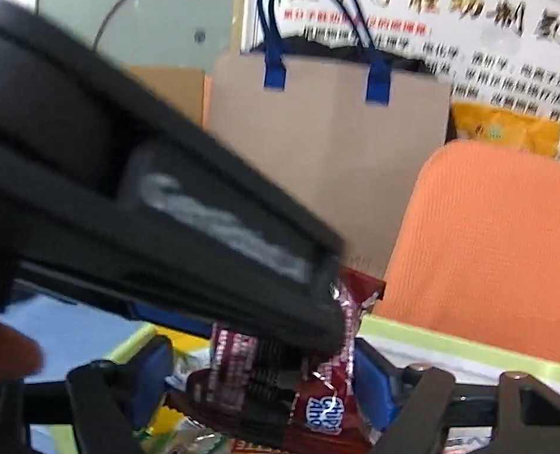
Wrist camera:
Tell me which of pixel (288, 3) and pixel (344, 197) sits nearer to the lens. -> pixel (344, 197)
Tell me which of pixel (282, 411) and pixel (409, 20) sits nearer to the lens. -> pixel (282, 411)
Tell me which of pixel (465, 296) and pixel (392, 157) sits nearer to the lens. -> pixel (465, 296)
